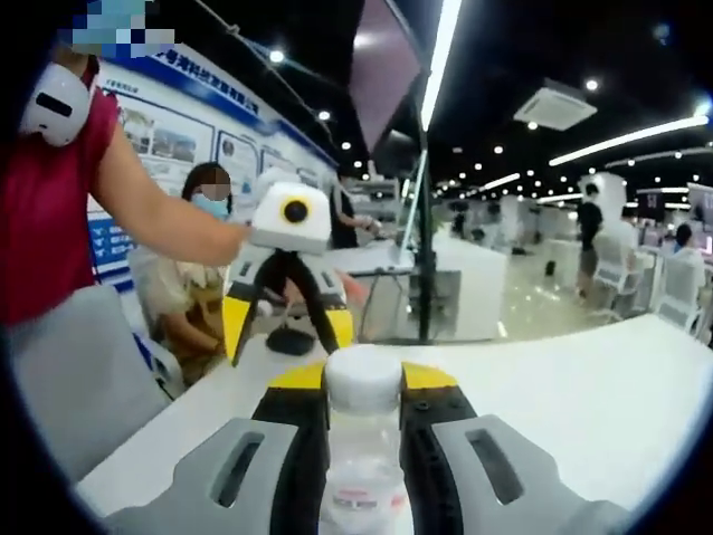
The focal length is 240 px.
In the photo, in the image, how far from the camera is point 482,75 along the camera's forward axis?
5.729 ft

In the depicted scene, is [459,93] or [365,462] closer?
[365,462]

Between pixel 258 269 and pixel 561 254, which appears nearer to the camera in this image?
pixel 258 269

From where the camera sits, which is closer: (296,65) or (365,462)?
(365,462)

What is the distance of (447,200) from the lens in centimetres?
438.0

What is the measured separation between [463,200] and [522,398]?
4.752 meters

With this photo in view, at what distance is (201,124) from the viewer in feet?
4.472

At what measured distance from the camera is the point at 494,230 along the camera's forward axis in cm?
422.3

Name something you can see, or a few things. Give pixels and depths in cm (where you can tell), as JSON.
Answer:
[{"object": "bottle", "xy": [362, 446], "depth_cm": 20.7}, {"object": "seated person", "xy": [200, 267]}]

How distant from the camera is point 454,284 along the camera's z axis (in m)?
1.742

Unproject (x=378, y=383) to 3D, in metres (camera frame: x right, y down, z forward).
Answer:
(0.008, 0.046, 0.085)

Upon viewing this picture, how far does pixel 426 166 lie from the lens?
0.467 meters

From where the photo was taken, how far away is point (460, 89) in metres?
2.164

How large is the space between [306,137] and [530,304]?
165.94 inches

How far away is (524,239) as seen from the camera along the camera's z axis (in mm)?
4031

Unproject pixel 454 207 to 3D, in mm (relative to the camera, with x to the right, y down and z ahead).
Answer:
(1957, -1206, 4370)

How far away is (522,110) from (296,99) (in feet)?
9.846

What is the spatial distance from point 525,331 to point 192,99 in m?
3.614
